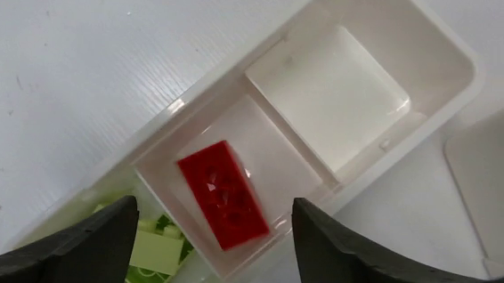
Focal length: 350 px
the red lego brick distance along gripper axis: 38 mm
